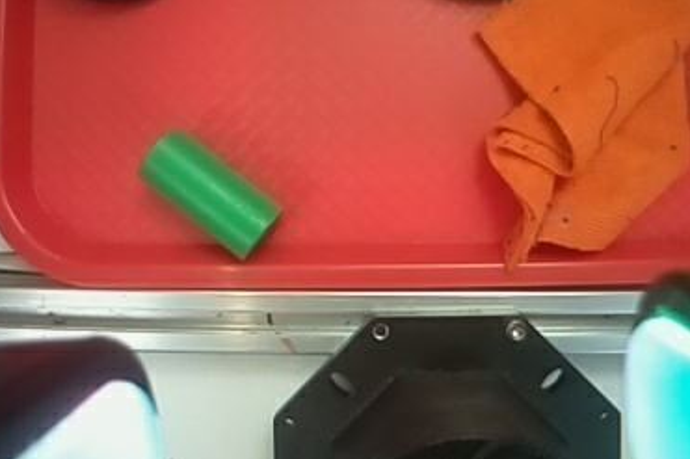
With an aperture of 4 centimetres, is the gripper too narrow for the small solid green cylinder?
(A) Yes
(B) No
B
Horizontally in the photo, is the path from the crumpled orange cloth at pixel (599,91) to the red tray at pixel (348,73) to the right or to the left?
(A) right
(B) left
B
Given the red tray at pixel (348,73), is the small solid green cylinder left or right of it in the image?
(A) right
(B) left
B
Tell me if the small solid green cylinder is up or down from the crumpled orange cloth at pixel (599,91) in this photo.
(A) down
(B) up
A
